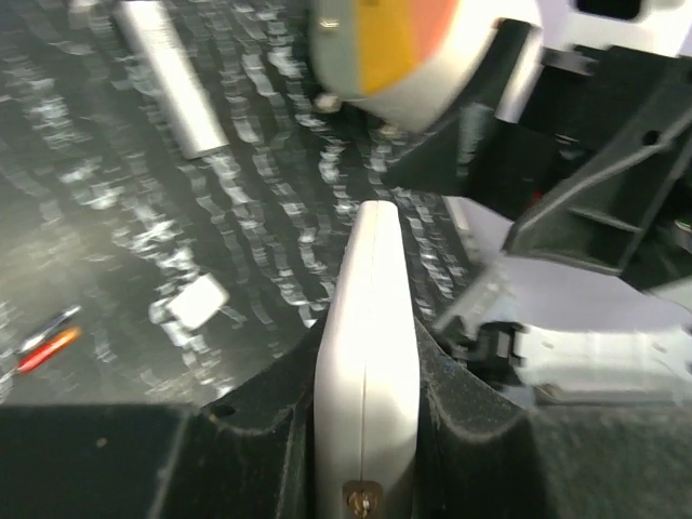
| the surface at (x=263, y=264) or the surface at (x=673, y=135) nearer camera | The surface at (x=673, y=135) |
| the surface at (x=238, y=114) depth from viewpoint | 0.543 metres |
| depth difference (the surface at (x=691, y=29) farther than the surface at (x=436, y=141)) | 0.339 metres |
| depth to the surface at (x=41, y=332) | 0.369 metres |
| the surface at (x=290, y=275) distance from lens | 0.548 metres |
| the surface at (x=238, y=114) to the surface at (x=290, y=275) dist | 0.193 metres |
